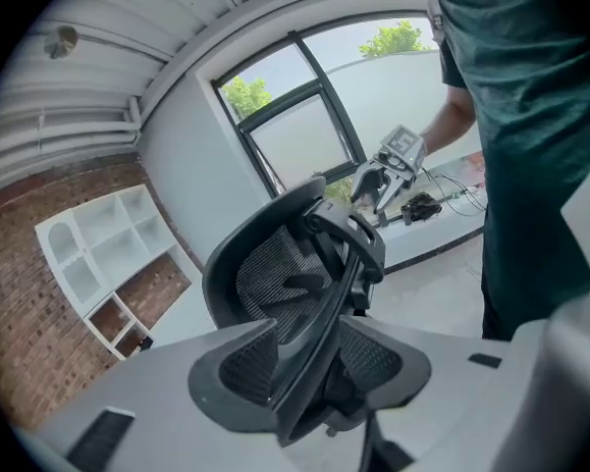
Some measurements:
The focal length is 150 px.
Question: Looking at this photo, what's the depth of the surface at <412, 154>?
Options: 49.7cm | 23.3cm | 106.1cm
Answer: 23.3cm

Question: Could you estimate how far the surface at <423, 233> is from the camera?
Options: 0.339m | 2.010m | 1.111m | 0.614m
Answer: 1.111m

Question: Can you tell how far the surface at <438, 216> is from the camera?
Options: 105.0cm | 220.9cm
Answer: 105.0cm

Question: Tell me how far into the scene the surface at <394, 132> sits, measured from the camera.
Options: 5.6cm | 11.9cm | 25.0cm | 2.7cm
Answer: 25.0cm

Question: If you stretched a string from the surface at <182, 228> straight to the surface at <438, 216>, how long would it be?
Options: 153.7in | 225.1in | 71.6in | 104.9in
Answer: 104.9in

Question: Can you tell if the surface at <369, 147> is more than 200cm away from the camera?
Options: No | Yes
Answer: No

